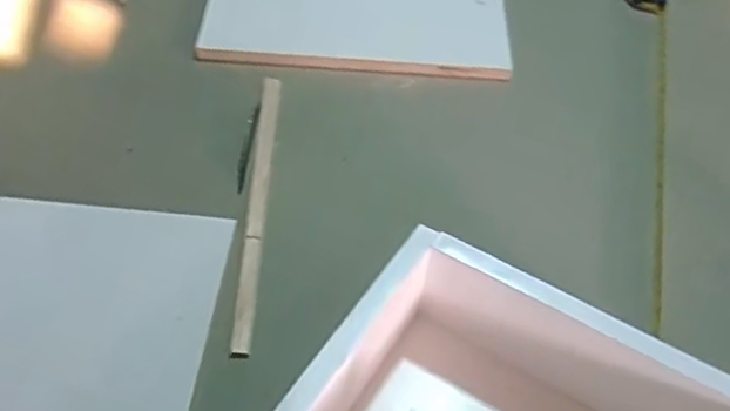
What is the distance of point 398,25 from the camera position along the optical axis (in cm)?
110.4

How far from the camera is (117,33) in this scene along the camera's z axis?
107.1cm

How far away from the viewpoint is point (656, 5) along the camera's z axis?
1.144 m

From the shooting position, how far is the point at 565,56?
103.8cm

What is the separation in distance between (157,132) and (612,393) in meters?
0.603

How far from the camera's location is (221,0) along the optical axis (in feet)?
3.565

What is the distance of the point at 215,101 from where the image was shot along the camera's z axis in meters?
0.985

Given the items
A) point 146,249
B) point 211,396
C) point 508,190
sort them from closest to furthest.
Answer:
1. point 211,396
2. point 146,249
3. point 508,190

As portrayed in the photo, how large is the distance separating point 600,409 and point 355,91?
49.1 centimetres

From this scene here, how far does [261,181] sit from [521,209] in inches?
12.13

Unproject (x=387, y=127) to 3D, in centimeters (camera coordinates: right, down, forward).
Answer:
(2.9, -9.8, 97.8)

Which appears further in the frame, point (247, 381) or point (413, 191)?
point (413, 191)

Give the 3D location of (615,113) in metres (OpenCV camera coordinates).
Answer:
(0.313, -0.115, 0.958)

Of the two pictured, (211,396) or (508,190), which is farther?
(508,190)

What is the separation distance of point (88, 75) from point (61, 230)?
0.836 feet

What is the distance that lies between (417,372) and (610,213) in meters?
0.326

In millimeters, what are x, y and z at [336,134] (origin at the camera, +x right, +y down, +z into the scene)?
(-35, -88, 969)

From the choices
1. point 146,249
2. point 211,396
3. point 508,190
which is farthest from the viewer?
point 508,190

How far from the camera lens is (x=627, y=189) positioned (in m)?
0.899

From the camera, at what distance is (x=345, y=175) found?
0.948 meters

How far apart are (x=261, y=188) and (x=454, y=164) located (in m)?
0.243

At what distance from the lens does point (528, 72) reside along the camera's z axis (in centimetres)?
101.9
